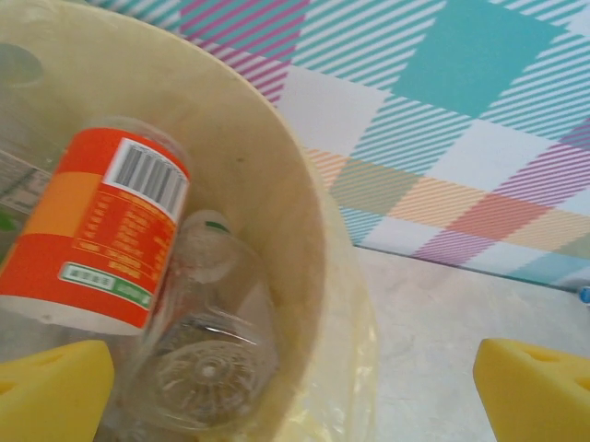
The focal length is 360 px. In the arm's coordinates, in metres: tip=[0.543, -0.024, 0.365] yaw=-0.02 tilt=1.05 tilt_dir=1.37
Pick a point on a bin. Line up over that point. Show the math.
Bin: at (268, 176)
Spot straight below the gripper: (197, 429)
Error right in the image: about 0.008 m
Error up in the image: about 0.115 m
Image right, in the arm's axes = (cos(yaw), sin(yaw)) = (cos(-0.02), sin(-0.02)) = (1.000, -0.020)
Image up, in the arm's axes = (-sin(yaw), cos(yaw)) = (0.020, 1.000)
Move = error right * image right + error up * image up = 0.008 * (1.000, -0.020) + 0.115 * (0.020, 1.000) = (0.010, 0.115) m
New position = tip + move = (0.543, -0.024) + (0.010, 0.115) = (0.553, 0.091) m
Distance to move = sqrt(0.010^2 + 0.115^2) = 0.115 m
Lined up before the move (within 0.02 m)? 0.115 >= 0.02, so no
